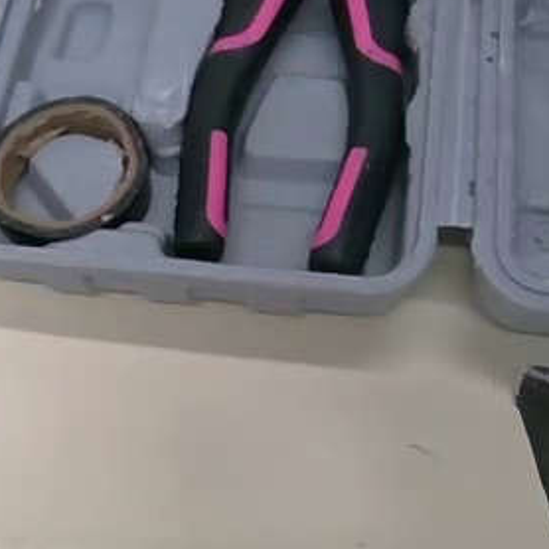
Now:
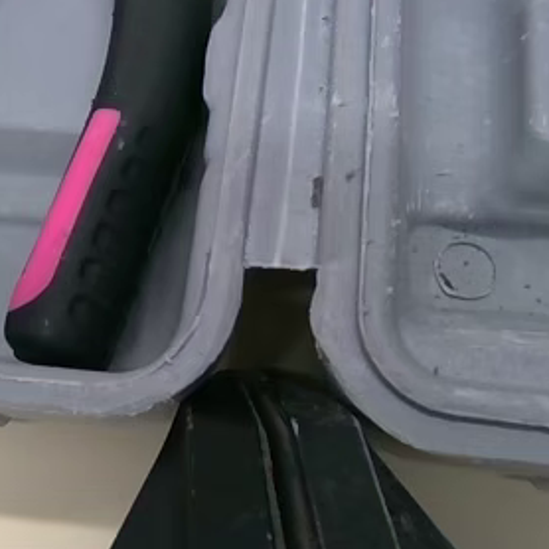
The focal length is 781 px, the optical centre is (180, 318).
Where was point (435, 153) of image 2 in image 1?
[532, 171]
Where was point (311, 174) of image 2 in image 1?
[468, 180]
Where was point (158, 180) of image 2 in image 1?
[385, 184]
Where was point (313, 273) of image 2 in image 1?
[471, 229]
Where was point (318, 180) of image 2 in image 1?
[472, 183]
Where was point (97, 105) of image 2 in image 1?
[352, 145]
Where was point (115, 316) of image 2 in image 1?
[366, 252]
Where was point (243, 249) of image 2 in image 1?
[436, 217]
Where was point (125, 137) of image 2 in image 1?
[369, 162]
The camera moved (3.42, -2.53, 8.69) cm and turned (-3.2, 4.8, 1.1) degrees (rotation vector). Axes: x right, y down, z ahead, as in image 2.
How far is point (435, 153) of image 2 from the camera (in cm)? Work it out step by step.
In image 1: (532, 171)
Lens distortion: small
With the camera's turn undone = (532, 171) rotated by (3.2, -4.8, -1.1) degrees = (456, 125)
Shift in y = 125 - 153 = -28 px
Pixels from centre = 125 - 318 = -193 px
Depth = (focal length · move down - pixels from centre · move ahead) / shift = (781 · (-2.53) - (-193) · 8.69) / (-28) = (-1975.93 - (-1677.17)) / (-28) = -298.76 / (-28) = 10.7 cm
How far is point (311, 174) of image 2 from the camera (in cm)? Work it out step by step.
In image 1: (468, 180)
Lens distortion: small
With the camera's turn undone = (468, 180) rotated by (3.2, -4.8, -1.1) degrees = (396, 134)
Shift in x = 396 - 311 = 85 px
Pixels from centre = 396 - 180 = 216 px
Depth = (focal length · move right - pixels from centre · move ahead) / shift = (781 · 3.42 - 216 · 8.69) / 85 = (2671.02 - 1877.04) / 85 = 793.98 / 85 = 9.3 cm
